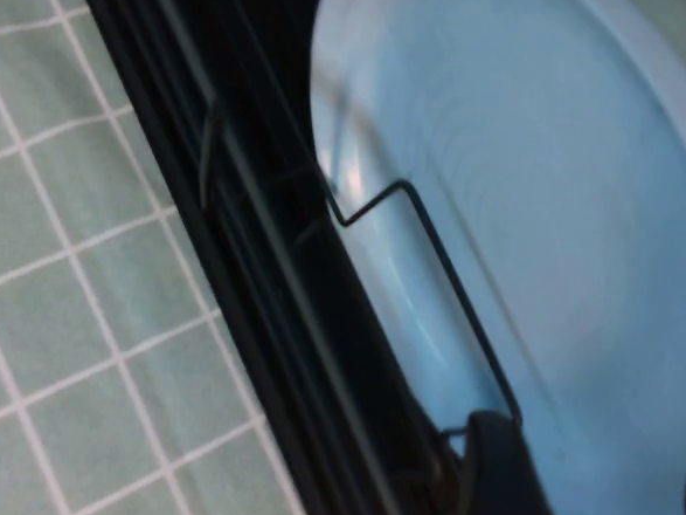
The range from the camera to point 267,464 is 0.30m.
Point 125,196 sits 0.31m from the camera.
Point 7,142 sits 0.31m from the camera.
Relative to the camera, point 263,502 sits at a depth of 0.30m.
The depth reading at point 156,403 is 0.30m.
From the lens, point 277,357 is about 0.29m away.
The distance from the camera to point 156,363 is 0.30m.
